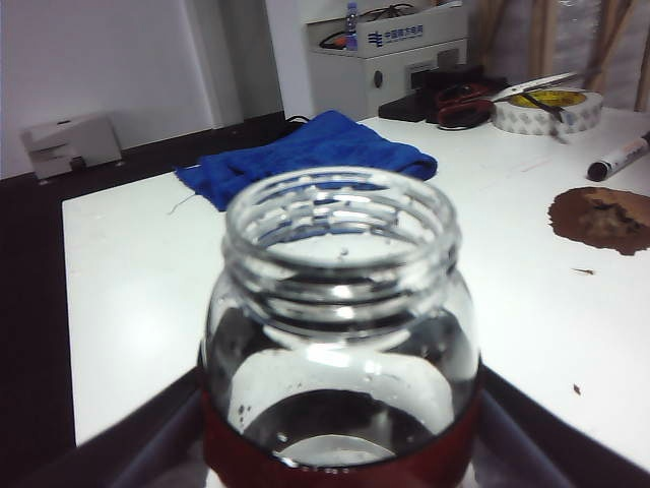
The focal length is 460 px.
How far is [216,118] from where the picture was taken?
12.226 feet

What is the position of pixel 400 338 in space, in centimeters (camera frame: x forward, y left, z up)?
(8.3, -1.3, -1.7)

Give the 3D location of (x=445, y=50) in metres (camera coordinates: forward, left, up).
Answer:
(1.915, -0.472, 0.795)

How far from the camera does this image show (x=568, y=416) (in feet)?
0.644

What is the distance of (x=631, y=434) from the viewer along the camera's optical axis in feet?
0.609

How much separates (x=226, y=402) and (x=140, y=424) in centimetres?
1.6

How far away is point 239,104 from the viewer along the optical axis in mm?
3755

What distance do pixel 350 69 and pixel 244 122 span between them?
2151 millimetres

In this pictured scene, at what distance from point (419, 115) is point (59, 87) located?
131.75 inches

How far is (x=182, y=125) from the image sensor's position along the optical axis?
11.927ft

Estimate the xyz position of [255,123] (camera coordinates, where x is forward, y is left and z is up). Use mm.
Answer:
(3662, 597, 946)

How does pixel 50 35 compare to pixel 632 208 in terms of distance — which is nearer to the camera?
pixel 632 208

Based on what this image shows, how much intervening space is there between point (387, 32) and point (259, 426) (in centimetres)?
185.7

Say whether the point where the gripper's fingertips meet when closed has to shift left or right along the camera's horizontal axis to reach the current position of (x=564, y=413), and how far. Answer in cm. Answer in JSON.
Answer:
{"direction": "right", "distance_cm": 10.8}

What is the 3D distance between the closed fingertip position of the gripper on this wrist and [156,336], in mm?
206

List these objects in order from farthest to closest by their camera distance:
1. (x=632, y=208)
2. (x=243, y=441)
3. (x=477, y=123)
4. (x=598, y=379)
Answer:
(x=477, y=123) > (x=632, y=208) > (x=598, y=379) > (x=243, y=441)

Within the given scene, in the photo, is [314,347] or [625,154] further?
[625,154]

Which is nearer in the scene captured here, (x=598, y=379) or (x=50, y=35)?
(x=598, y=379)

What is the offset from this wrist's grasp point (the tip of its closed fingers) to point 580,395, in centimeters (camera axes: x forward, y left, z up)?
(10.9, -11.9, -3.0)

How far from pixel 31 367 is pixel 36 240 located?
1.075 m

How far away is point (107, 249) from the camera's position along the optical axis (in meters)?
0.388

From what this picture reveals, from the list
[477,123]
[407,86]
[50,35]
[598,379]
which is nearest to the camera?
[598,379]

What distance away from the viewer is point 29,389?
4.392 feet

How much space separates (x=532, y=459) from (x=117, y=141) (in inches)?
148.60

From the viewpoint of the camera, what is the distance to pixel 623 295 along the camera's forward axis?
0.848 ft

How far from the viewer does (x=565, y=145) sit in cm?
47.3

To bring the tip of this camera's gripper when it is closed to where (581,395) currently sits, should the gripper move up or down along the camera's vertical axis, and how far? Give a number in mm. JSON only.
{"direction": "down", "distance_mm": 30}
